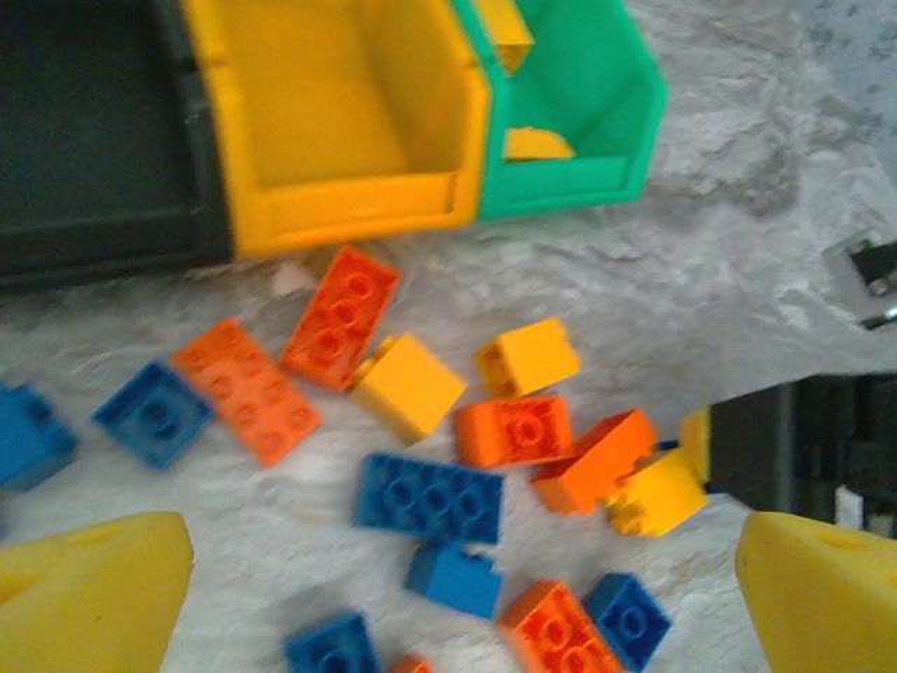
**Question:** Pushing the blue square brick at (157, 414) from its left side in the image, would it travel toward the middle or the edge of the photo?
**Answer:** the middle

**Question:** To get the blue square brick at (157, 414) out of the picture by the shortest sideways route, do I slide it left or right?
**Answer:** left

